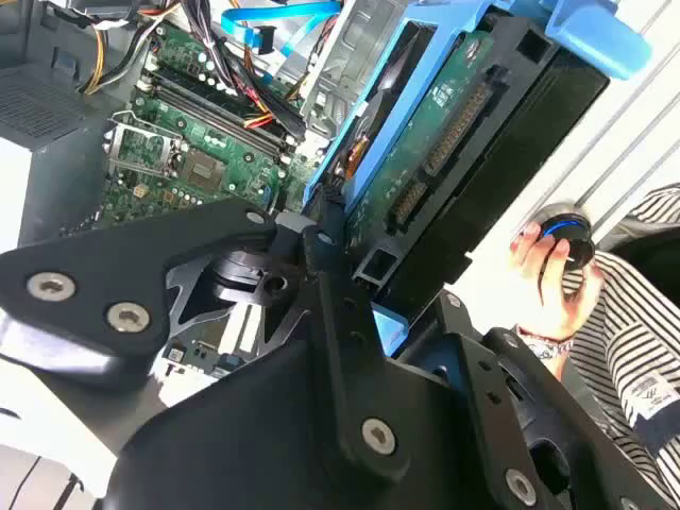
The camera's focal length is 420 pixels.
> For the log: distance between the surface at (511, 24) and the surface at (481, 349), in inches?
2.9 in
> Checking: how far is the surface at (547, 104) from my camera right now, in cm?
9.2 cm
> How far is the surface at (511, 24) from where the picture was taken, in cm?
9.3 cm
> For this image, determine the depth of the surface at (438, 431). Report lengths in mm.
76 mm
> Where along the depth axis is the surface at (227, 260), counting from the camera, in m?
0.102 m
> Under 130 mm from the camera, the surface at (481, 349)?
yep
